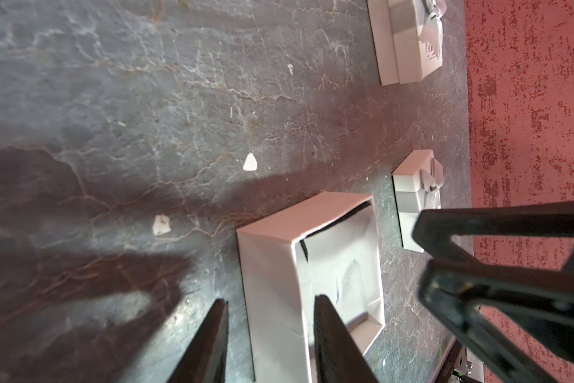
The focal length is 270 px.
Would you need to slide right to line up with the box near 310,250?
Yes
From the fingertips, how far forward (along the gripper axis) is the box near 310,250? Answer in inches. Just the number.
1
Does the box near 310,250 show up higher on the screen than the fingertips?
Yes
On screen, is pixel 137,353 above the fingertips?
No
